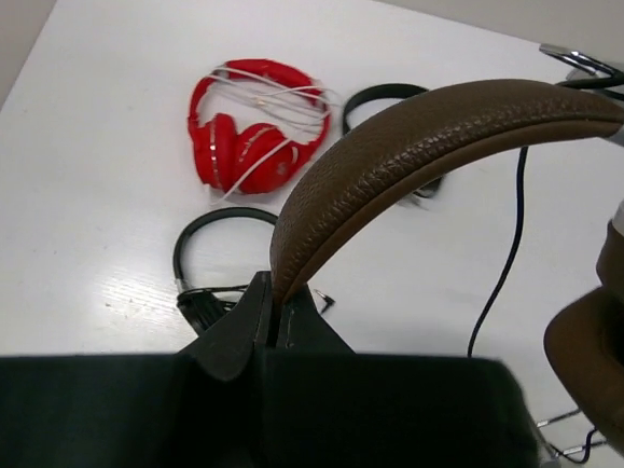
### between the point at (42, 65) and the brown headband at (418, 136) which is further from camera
The point at (42, 65) is more distant.

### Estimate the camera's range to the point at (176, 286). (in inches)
19.3 in or so.

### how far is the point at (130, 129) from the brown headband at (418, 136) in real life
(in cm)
It comes to 51.8 cm.

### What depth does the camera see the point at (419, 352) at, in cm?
I'd estimate 50.5 cm.

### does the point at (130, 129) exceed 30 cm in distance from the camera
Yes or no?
yes

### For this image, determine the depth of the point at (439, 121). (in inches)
About 4.3 in from the camera.

